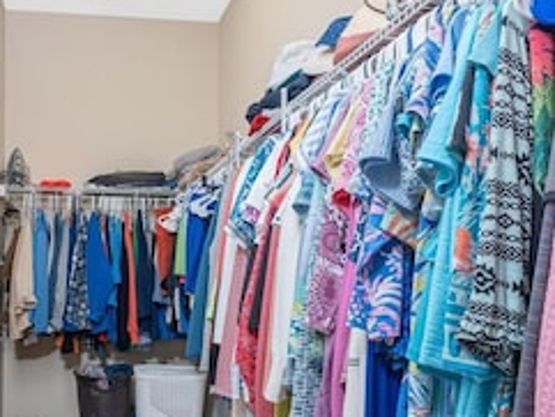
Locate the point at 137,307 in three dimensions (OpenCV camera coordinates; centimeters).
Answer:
(-85, 59, 344)

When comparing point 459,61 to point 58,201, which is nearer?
point 459,61

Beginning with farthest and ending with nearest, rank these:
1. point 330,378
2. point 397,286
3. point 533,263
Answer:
1. point 330,378
2. point 397,286
3. point 533,263

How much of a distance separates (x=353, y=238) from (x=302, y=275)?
20 cm

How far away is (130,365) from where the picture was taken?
359cm

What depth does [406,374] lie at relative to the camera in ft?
3.52

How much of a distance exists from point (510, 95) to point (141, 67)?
347 cm

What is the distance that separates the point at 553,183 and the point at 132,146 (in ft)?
11.4

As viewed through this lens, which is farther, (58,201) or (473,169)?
(58,201)

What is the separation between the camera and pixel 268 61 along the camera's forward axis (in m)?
3.24

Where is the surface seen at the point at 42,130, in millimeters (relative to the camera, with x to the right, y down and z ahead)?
(-1555, -513, 3788)

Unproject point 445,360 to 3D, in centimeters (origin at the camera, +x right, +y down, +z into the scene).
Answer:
(21, 20, 84)

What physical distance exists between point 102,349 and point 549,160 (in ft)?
10.5

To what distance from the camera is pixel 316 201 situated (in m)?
1.42

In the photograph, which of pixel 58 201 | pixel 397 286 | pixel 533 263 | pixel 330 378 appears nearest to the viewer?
pixel 533 263

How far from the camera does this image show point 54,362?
363cm

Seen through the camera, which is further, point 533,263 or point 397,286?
point 397,286

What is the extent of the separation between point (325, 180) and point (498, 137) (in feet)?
1.77

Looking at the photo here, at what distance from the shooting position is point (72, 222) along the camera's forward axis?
11.3 feet

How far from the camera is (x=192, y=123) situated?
4.19 meters

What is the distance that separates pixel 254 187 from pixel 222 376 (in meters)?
0.59

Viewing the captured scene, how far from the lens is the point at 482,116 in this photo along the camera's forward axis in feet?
3.07

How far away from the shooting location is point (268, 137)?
2096 millimetres
